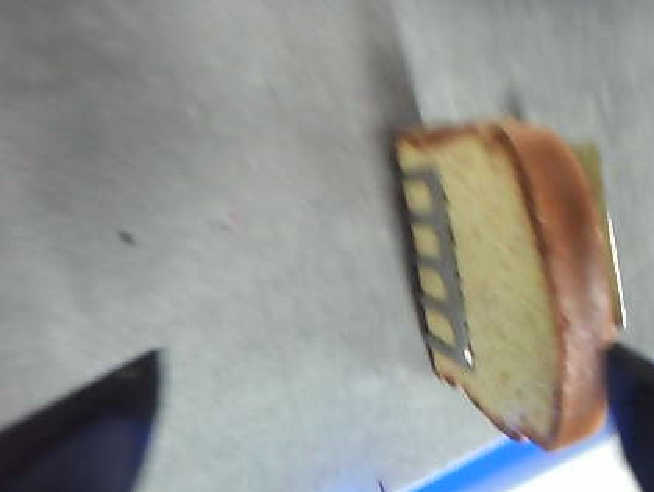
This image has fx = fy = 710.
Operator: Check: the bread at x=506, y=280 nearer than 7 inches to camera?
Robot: no
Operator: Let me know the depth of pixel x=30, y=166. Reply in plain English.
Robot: Roughly 10.9 inches from the viewpoint.
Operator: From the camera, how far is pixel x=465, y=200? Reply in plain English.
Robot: Around 10.0 inches.
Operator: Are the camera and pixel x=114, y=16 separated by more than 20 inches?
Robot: no
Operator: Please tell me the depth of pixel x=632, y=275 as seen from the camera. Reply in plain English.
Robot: Its depth is about 14.1 inches.
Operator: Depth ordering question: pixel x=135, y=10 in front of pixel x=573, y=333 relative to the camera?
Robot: no
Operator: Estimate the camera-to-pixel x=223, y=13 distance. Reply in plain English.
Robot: Approximately 11.6 inches.
